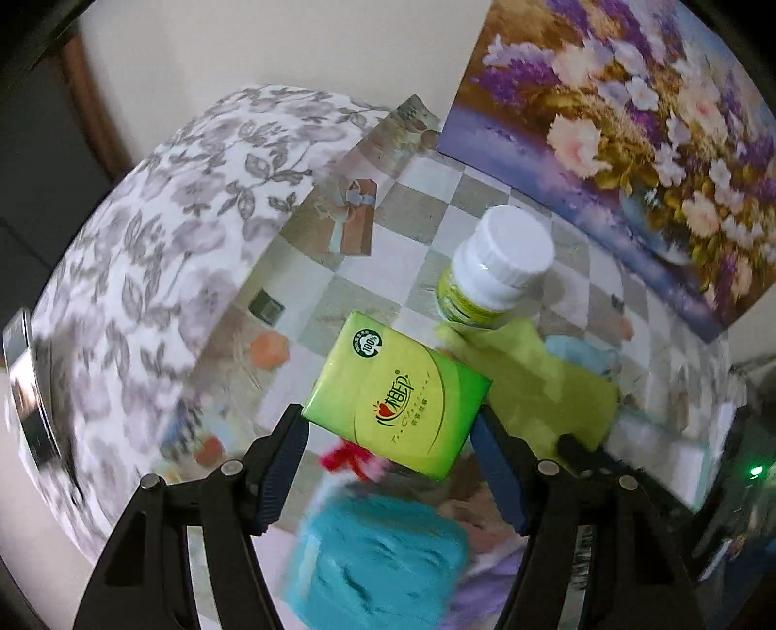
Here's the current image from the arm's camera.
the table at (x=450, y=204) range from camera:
288 millimetres
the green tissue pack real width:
60 millimetres
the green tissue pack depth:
106 millimetres
